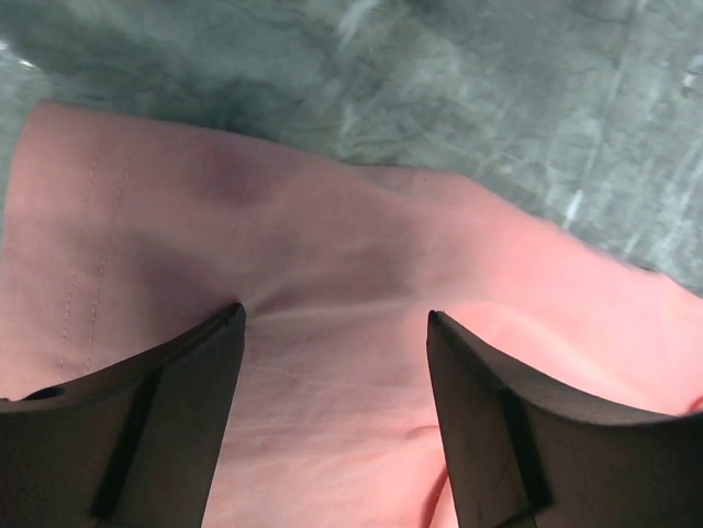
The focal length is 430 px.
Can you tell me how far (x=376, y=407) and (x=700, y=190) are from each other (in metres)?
0.236

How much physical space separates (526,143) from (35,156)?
6.90 inches

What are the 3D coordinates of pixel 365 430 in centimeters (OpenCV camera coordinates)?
(0.7, 7.4, 19.5)

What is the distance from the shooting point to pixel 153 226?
0.418 ft

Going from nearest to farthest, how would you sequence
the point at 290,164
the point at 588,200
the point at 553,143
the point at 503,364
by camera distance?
the point at 503,364
the point at 290,164
the point at 553,143
the point at 588,200

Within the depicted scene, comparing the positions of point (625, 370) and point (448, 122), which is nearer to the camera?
point (448, 122)

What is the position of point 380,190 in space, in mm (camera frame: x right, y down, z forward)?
(11, -28, 158)

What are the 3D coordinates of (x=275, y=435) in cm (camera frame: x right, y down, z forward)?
(-3.1, 6.9, 17.5)

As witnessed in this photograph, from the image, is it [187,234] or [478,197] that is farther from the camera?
[478,197]

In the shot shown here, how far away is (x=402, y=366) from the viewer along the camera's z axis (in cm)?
19.1

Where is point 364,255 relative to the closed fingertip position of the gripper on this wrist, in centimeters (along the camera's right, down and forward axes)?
(1.1, -2.2, 1.4)

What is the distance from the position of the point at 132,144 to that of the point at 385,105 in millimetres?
82

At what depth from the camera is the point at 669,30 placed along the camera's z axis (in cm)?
19.8

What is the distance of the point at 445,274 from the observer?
18.3 cm

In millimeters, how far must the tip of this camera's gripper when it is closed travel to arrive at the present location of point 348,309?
21

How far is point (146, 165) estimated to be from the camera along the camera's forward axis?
0.122 metres

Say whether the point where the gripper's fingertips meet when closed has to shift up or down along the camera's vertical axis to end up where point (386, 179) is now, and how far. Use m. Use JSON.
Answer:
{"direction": "up", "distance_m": 0.050}

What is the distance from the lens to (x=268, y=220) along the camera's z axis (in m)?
0.143

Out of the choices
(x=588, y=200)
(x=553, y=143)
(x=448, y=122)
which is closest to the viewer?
(x=448, y=122)

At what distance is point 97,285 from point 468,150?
140 millimetres

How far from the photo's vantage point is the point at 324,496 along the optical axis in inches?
8.02

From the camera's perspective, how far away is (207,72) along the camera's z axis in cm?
12.2

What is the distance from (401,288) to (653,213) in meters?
0.171

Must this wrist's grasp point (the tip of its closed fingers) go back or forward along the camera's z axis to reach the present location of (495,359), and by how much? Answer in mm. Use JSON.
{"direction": "back", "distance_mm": 51}

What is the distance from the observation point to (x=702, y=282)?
0.297 metres

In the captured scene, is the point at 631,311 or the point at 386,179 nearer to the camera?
the point at 386,179
